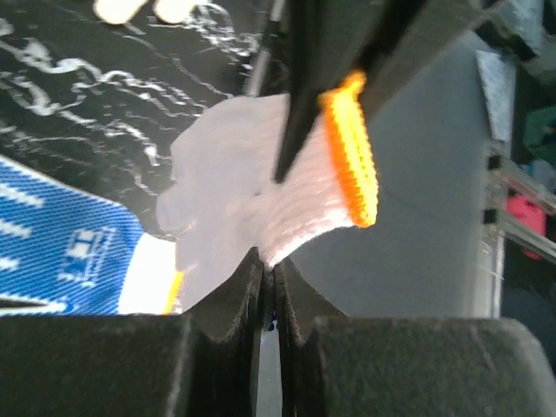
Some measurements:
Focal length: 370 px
So how far is the spot at column 397, row 78 from the spot at column 73, row 109 (cm)? Leave out the unit.
32.3
At what distance from the camera does the spot at column 73, row 109 appear (cm)? Leave out the unit.
33.3
I need the actual distance from the spot at column 423, row 208 to the spot at column 44, row 188, not the on-screen one. Measure in cm. Leave out the unit.
52.2
Depth estimate for the spot at column 44, row 188, please. Measure in cm. Leave out the unit.
30.9
Work out how far the spot at column 236, row 58 is from the spot at column 71, row 182. Measure in cm. Leave out the unit.
23.4
The spot at column 236, row 58 is further than the spot at column 71, row 182 by how much (cm)? Leave out the unit.
11.1
In this picture, how far from the camera is the spot at column 397, row 78 (cm)? Leave out the unit.
10.3
